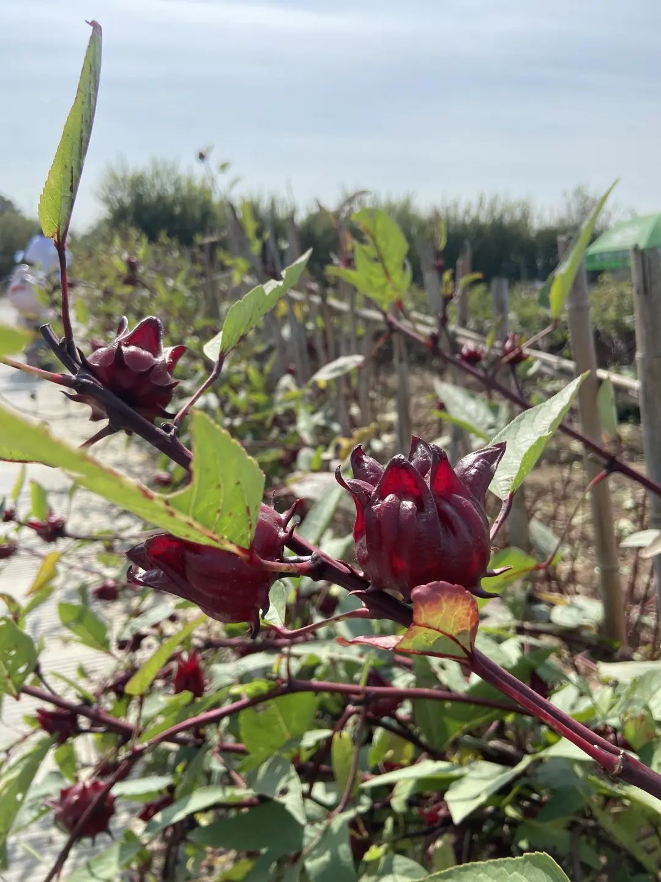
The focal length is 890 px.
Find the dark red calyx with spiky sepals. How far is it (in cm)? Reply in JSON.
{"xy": [214, 569], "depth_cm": 25.0}
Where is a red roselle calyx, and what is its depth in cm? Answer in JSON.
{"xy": [422, 518], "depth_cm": 25.0}
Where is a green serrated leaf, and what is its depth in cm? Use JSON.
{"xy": [72, 146], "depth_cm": 29.0}
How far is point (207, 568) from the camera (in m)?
0.250
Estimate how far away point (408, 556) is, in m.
0.250
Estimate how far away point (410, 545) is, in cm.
25.0
